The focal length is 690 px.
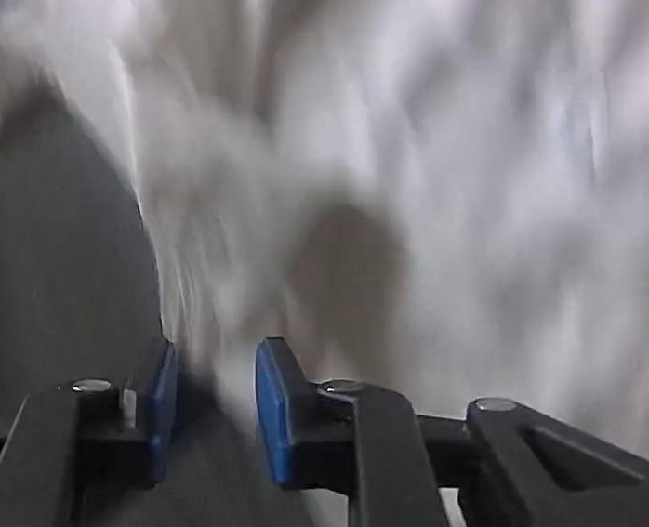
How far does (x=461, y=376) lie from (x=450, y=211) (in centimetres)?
4.1

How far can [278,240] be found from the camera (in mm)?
221

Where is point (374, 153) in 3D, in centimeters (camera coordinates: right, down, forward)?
(1.4, -2.9, 18.6)

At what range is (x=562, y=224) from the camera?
14.5 cm

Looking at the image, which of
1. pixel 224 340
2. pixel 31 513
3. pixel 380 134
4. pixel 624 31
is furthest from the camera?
pixel 224 340

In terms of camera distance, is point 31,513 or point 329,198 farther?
point 329,198

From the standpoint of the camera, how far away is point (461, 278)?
0.553 feet

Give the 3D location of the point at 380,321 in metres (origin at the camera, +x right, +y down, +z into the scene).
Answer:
(0.015, 0.016, 0.188)

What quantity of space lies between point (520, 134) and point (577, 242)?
0.03 m

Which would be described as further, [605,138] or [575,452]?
[605,138]

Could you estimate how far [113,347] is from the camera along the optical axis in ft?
1.13

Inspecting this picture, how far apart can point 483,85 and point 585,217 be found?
0.128ft

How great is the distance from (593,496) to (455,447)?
2.4 centimetres

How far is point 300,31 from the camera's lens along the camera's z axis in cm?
20.2

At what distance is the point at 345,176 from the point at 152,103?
120mm

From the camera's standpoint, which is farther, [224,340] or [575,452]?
[224,340]

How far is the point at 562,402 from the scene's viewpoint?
150mm

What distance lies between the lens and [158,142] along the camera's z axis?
275mm

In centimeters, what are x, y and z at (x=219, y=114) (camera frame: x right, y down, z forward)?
(-3.6, -5.3, 23.9)

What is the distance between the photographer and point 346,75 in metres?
0.19

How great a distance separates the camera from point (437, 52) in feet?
0.54

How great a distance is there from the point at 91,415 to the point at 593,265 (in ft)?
0.34

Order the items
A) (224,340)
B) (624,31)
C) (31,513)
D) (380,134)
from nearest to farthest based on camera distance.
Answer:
1. (31,513)
2. (624,31)
3. (380,134)
4. (224,340)
